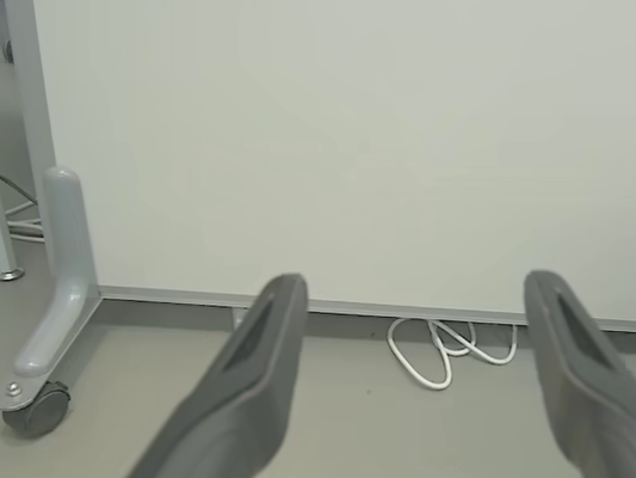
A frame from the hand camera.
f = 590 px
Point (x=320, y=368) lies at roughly 811 mm from the camera.
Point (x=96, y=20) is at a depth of 658 mm.
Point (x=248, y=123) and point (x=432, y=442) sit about 441 mm from each other.
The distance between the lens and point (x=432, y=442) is 704 mm.
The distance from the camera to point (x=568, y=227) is 726 mm.
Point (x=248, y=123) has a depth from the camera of 698 mm.
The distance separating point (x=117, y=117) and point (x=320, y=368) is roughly 400 mm.
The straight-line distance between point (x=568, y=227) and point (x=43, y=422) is 668 mm.
